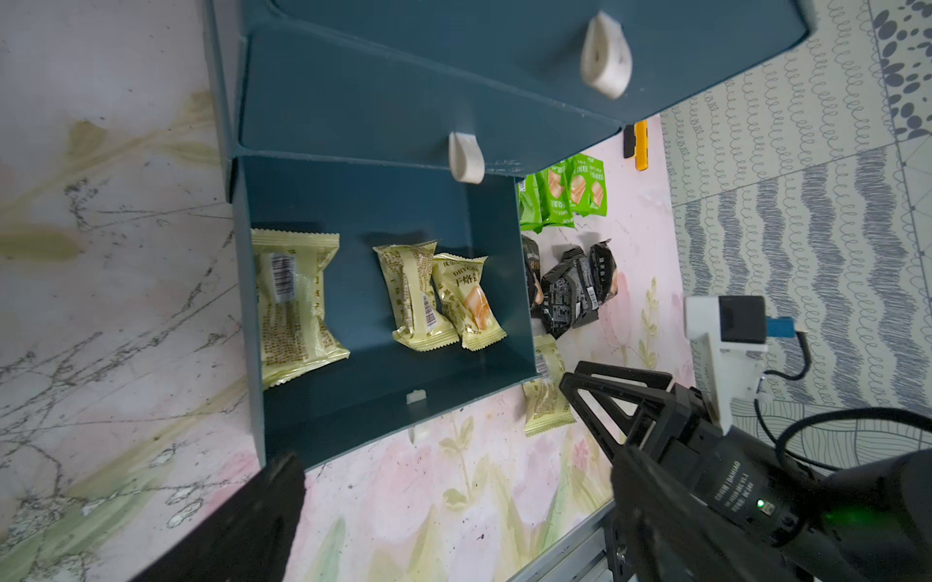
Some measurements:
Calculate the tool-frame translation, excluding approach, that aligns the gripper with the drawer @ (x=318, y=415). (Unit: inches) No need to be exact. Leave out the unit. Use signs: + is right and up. (-4, -3)
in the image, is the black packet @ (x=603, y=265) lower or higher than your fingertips higher
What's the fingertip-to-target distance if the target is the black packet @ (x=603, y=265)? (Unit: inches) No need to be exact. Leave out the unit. 14
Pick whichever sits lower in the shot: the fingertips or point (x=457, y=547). point (x=457, y=547)
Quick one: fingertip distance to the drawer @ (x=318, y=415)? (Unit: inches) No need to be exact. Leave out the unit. 6
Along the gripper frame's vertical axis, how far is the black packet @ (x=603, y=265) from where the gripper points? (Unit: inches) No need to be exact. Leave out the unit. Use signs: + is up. -3
